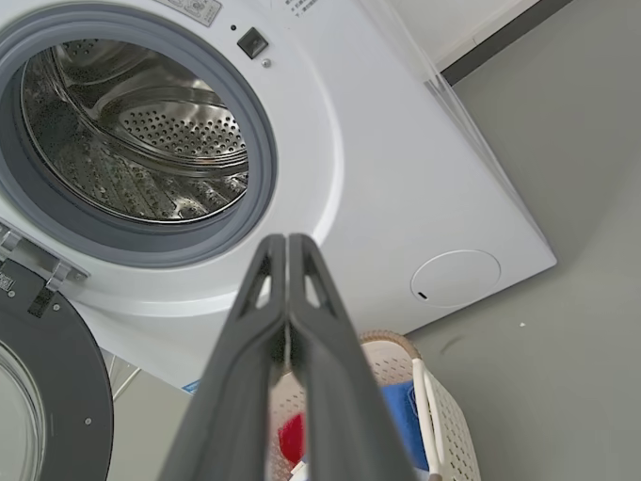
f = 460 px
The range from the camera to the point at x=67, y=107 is 79 centimeters.
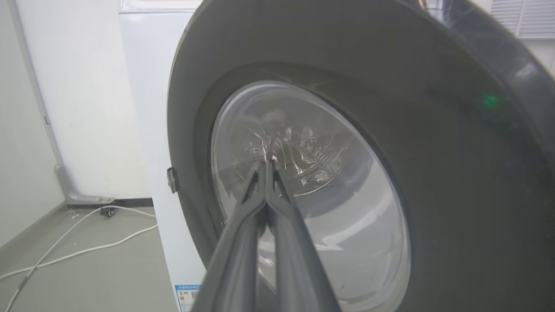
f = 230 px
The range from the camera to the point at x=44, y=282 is 71 centimeters.
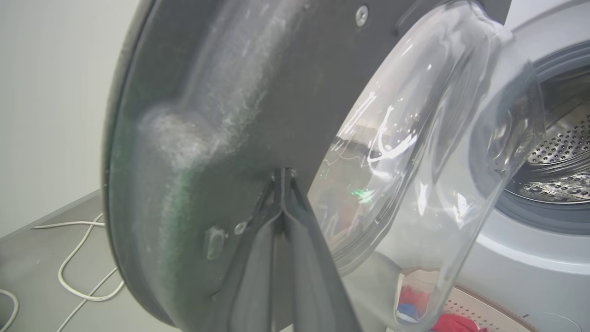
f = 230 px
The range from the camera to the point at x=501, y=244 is 46 centimeters.
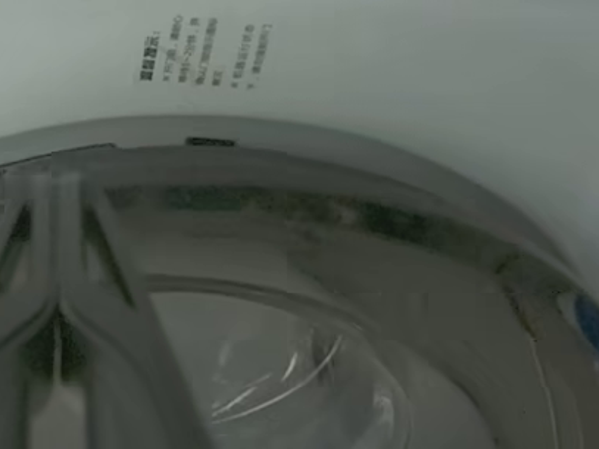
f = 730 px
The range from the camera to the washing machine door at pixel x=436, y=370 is 40 centimeters.
